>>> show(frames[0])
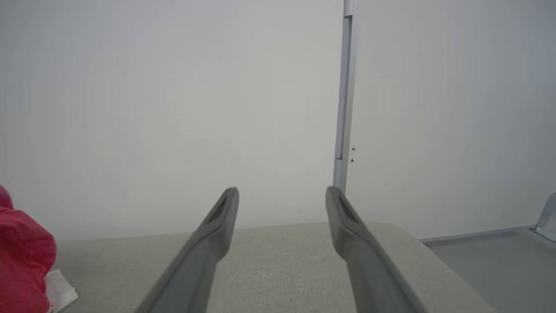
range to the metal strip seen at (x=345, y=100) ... 64.8 cm.
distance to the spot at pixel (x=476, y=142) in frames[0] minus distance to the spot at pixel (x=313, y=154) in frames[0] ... 13.2 cm.
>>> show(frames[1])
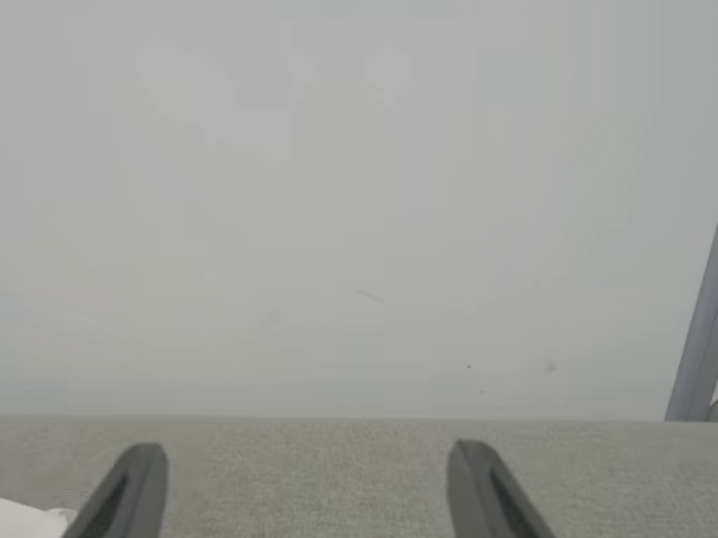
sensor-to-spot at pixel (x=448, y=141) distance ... 51.5 cm.
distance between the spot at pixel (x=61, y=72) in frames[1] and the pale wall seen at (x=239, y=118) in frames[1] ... 12.7 cm.
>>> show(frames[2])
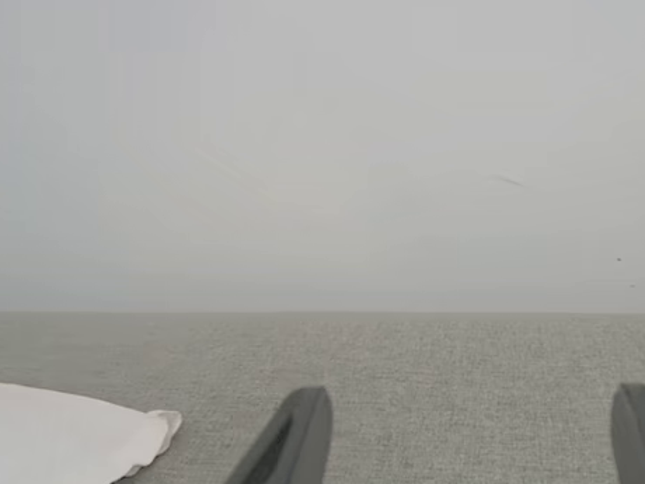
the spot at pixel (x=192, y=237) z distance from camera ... 57.2 cm.
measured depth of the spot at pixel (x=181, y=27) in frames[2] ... 49.6 cm.
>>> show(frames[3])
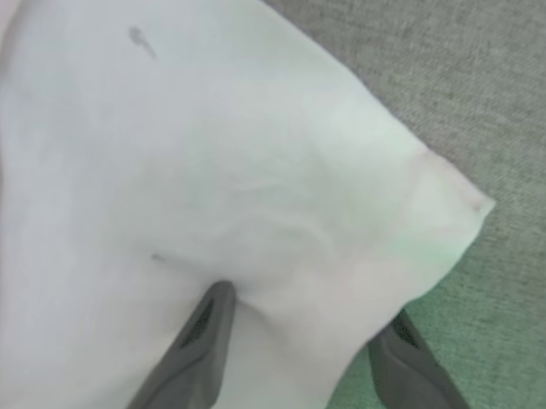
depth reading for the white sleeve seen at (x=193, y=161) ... 9.7 cm.
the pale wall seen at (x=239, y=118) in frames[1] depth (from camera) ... 50.1 cm.
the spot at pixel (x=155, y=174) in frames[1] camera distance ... 51.2 cm.
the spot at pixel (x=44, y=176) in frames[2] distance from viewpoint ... 57.0 cm.
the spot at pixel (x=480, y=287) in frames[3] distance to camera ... 10.0 cm.
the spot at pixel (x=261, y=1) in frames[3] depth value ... 10.2 cm.
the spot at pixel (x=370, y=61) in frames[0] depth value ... 63.0 cm.
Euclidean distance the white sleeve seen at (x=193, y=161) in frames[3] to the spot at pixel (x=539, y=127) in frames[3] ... 9.1 cm.
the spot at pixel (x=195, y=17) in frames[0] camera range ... 48.9 cm.
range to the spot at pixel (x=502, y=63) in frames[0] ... 68.6 cm.
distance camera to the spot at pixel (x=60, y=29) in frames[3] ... 9.9 cm.
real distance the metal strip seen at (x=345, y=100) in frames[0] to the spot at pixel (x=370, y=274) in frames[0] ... 64.3 cm.
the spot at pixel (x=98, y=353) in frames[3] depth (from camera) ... 9.6 cm.
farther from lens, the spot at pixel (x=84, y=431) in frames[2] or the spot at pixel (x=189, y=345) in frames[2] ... The spot at pixel (x=189, y=345) in frames[2].
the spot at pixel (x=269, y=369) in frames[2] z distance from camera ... 35.3 cm.
